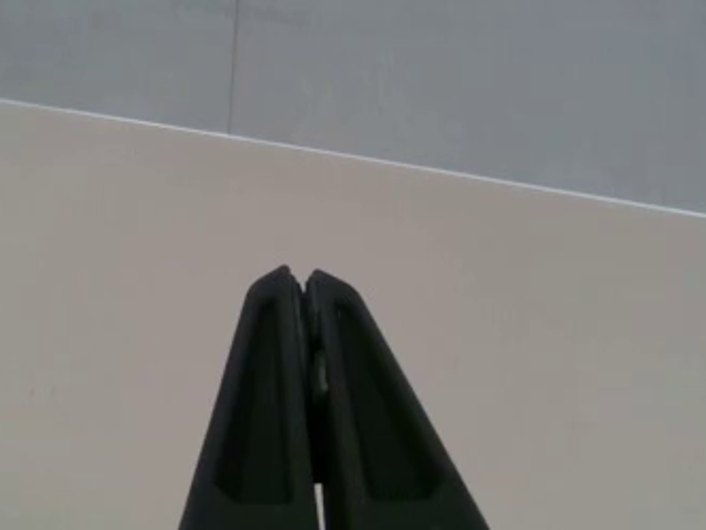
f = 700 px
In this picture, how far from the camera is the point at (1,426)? Roughly 14.7 inches.
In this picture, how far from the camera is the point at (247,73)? Roughly 28.0 inches.
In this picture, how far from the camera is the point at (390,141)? Roughly 28.7 inches.
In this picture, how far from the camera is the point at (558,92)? Roughly 27.1 inches.
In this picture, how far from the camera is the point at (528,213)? Roughly 26.1 inches.
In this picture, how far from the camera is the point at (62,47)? Roughly 28.3 inches.
